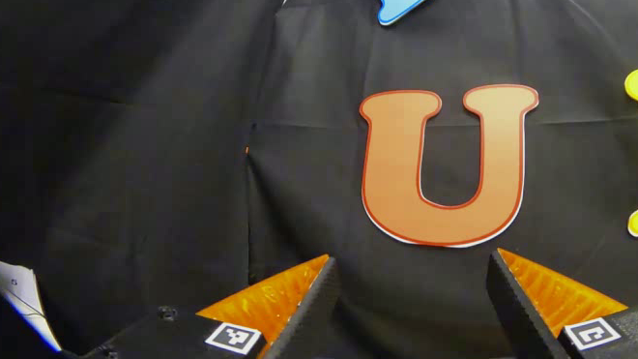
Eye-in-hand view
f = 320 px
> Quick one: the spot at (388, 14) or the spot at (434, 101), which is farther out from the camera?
spot at (388, 14)
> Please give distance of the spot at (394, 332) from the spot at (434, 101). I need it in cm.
46.1
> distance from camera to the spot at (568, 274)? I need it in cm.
30.6
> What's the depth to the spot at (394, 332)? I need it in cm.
47.5
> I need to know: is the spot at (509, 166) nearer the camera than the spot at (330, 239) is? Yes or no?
yes
